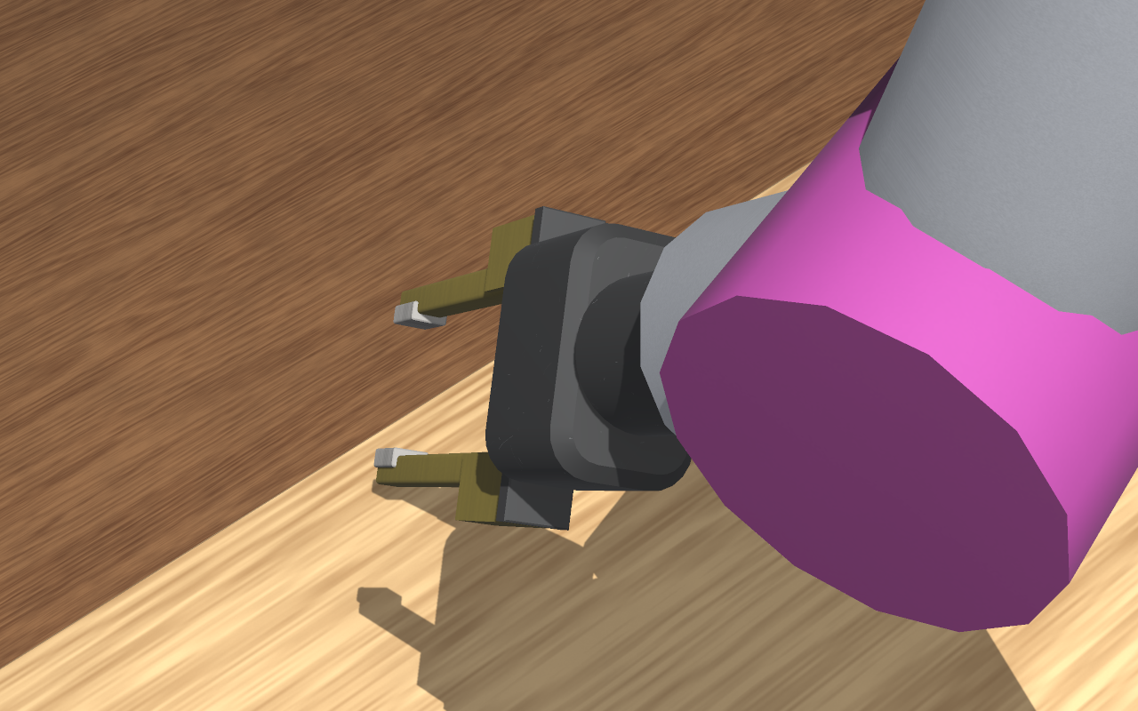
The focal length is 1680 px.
Find the depth of the point at column 665, row 434. Say it as you would aloud. -> Four hundred five millimetres
Of the point at column 125, row 212 and the point at column 844, row 599, is the latter farther from the camera? -> No
How much distance separates the camera from the point at column 566, row 256? Say it as you would aloud. -> Four hundred twenty-three millimetres
